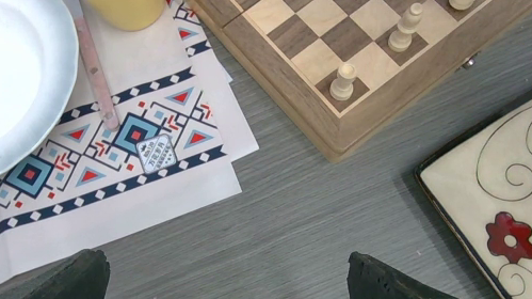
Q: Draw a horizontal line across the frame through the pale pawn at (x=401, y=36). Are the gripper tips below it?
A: yes
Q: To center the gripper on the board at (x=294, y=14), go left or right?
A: right
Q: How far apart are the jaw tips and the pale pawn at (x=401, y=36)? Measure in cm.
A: 25.9 cm
